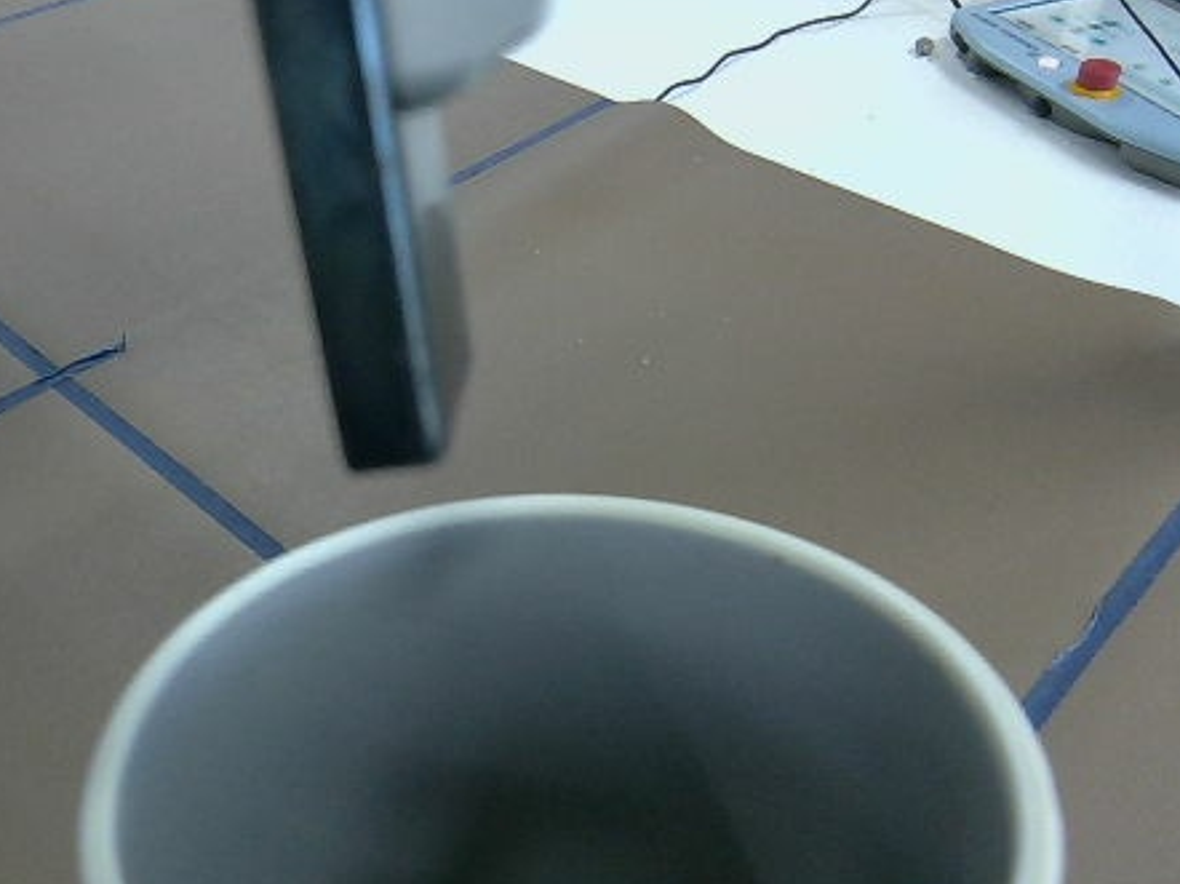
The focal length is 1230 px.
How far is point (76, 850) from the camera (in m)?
0.383
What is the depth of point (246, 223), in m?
0.670
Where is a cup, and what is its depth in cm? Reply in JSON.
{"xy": [580, 791], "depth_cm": 16.0}
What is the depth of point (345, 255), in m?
0.148
